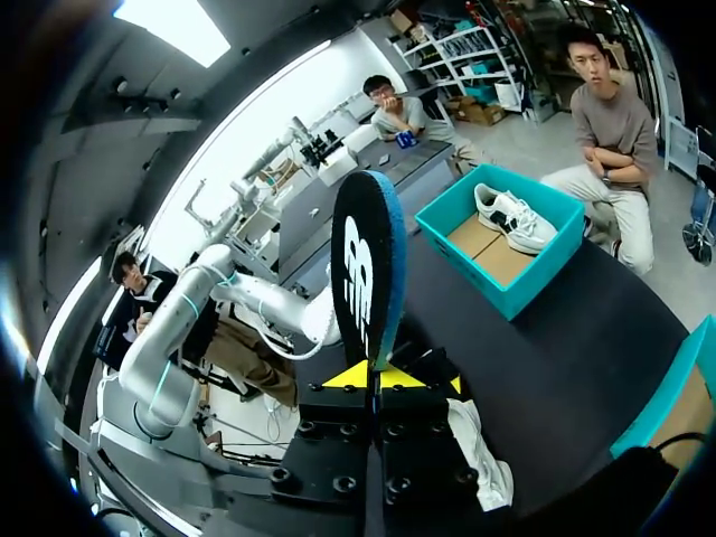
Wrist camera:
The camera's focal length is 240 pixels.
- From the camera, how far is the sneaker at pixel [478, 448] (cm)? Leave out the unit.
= 29
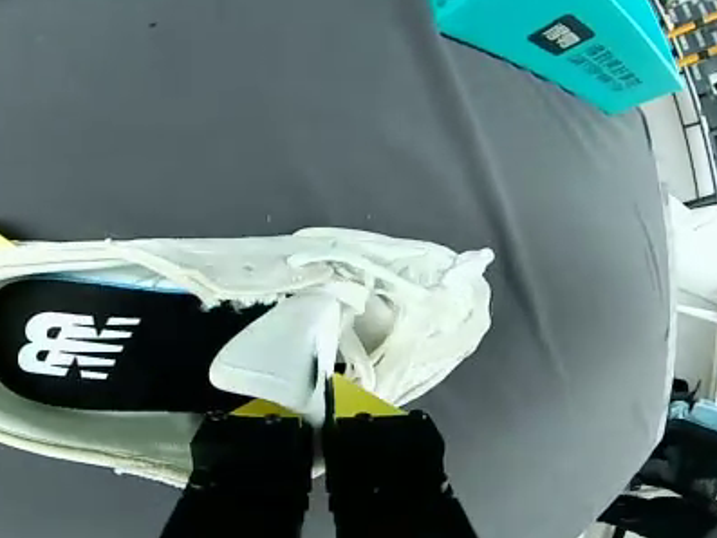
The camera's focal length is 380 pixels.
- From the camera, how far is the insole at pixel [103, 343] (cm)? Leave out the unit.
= 14
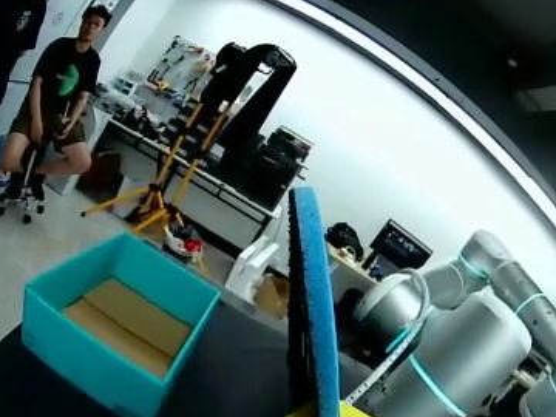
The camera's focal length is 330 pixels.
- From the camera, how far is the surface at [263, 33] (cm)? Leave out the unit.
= 308
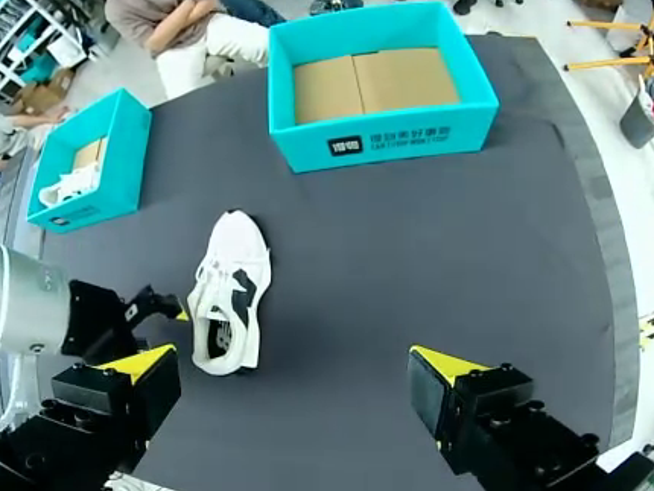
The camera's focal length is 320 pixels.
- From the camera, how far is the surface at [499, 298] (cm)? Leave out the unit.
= 48
